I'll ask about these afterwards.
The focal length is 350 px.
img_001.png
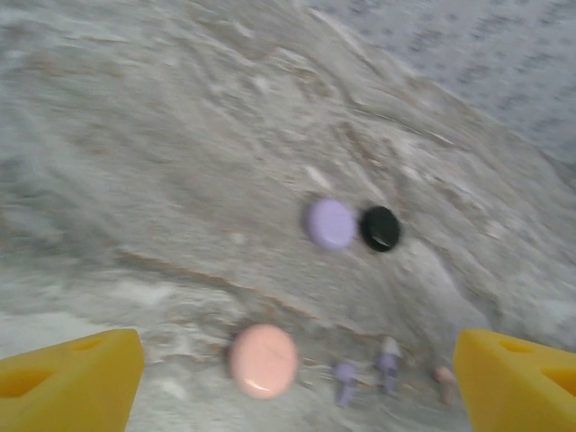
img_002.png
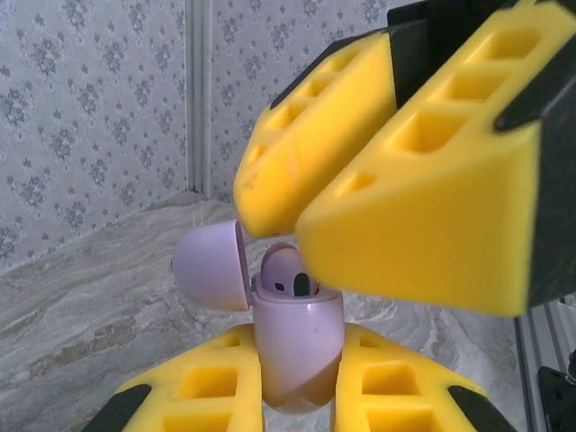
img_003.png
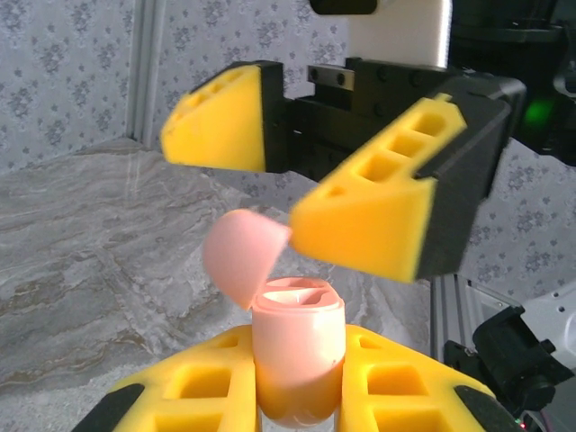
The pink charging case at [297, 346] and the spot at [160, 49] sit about 32.0 inches from each other.
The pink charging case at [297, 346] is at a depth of 2.7 inches.
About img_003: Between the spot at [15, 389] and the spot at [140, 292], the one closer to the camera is the spot at [15, 389].
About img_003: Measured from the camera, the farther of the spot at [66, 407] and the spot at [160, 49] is the spot at [160, 49].
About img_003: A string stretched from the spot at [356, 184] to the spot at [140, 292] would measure 16.7 inches.
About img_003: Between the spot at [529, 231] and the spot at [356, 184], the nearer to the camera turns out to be the spot at [356, 184].
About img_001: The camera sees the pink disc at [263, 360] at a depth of 9.6 inches.
